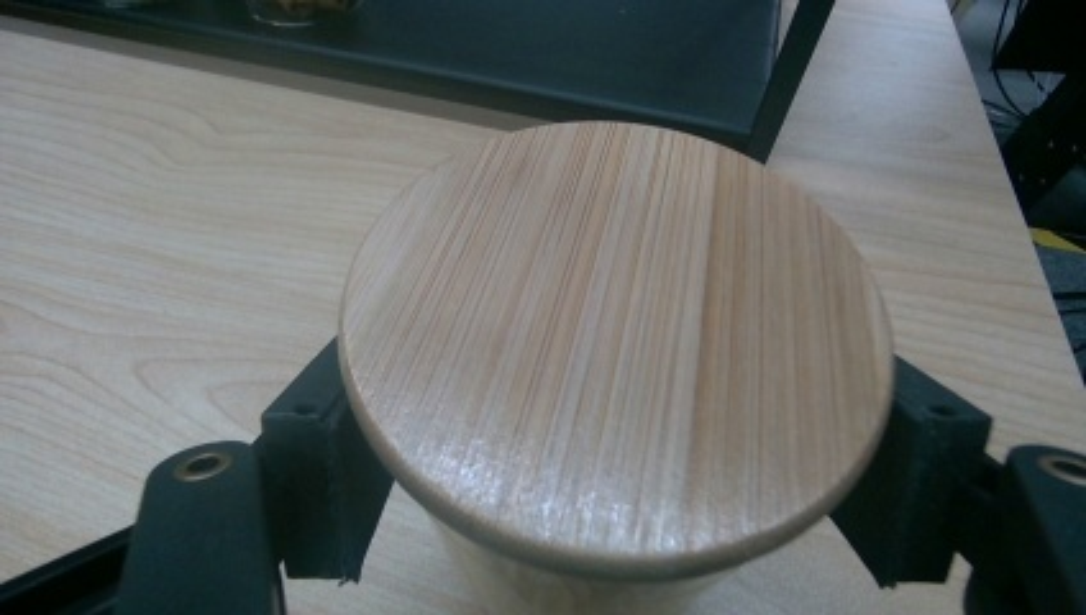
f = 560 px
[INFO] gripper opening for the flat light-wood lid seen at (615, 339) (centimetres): 6.9
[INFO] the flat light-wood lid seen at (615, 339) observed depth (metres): 0.070
